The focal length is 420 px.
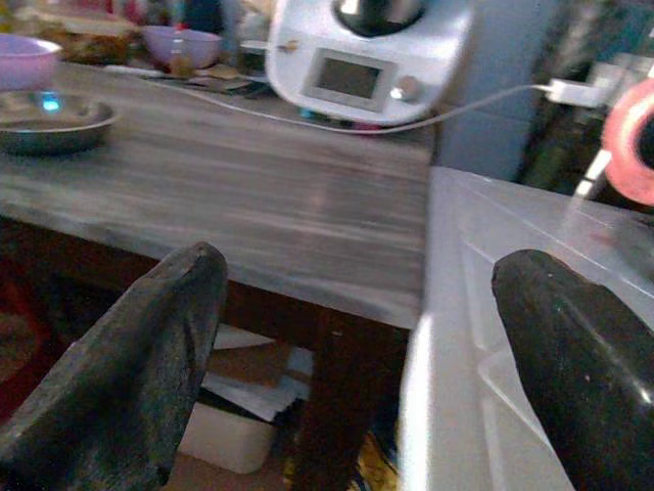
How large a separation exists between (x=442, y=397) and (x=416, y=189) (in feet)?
1.06

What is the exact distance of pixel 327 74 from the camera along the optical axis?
0.62 metres

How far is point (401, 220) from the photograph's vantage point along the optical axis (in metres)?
0.41

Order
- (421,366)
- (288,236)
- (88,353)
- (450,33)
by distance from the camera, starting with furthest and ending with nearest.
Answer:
(450,33) → (288,236) → (421,366) → (88,353)

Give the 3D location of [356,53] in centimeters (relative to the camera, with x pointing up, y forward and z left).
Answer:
(27.7, 61.5, -4.3)

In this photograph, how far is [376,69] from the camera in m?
0.62

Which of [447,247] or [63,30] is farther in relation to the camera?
[63,30]

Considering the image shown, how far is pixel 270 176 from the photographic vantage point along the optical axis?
438mm

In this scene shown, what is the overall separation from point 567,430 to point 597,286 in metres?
0.03

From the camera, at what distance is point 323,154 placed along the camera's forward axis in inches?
21.32

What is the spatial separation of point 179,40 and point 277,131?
1.044 feet

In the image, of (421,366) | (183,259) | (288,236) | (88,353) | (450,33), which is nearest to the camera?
(88,353)

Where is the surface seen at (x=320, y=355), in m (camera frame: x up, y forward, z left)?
(-0.084, 0.303, 0.005)

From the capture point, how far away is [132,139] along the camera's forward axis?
45.5cm

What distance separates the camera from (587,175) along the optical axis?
65.2 centimetres

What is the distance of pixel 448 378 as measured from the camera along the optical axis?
23.0cm

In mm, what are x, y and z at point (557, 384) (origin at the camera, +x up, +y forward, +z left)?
(-26, 75, -42)

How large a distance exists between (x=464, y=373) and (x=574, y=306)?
183 millimetres

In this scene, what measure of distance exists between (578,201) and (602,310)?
64.5 cm

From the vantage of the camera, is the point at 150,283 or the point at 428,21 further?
the point at 428,21

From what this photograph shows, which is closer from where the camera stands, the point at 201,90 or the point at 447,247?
the point at 447,247

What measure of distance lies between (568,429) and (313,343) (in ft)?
0.77

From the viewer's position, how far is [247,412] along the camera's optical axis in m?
0.79
